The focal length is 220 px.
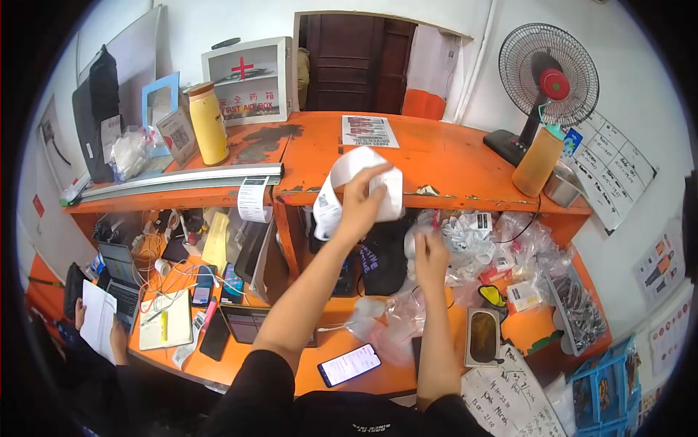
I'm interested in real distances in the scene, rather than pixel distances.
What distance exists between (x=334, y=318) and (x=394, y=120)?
65.4 cm

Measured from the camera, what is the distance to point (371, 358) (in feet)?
1.824

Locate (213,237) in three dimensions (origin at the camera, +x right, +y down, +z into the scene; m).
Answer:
(-0.525, 0.037, 0.676)

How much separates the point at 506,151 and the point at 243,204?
2.650 ft

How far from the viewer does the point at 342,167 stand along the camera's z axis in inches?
15.61

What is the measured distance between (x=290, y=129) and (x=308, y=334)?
0.534 meters

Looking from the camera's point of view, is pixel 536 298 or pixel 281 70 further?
pixel 536 298

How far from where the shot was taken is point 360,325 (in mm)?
618

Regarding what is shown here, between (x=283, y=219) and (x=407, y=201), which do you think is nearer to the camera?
(x=407, y=201)

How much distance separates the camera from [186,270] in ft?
2.203

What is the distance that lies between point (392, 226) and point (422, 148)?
0.231 m

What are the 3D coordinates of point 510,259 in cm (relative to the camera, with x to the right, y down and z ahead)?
(55.2, 11.9, 68.5)

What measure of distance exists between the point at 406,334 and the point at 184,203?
0.702m

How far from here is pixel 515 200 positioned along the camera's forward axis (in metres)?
0.488

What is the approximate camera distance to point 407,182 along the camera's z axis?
0.463m

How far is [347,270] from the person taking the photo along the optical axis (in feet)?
2.287

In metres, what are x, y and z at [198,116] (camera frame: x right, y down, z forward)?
(-0.353, -0.241, 0.347)

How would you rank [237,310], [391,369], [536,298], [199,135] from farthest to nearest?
[536,298] > [391,369] > [237,310] > [199,135]

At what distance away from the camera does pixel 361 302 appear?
63.2 centimetres

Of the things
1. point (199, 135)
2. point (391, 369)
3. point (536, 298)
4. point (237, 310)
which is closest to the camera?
point (199, 135)

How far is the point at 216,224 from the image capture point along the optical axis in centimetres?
67.1

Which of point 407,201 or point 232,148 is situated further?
point 232,148

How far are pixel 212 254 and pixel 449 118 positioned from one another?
106.6 centimetres
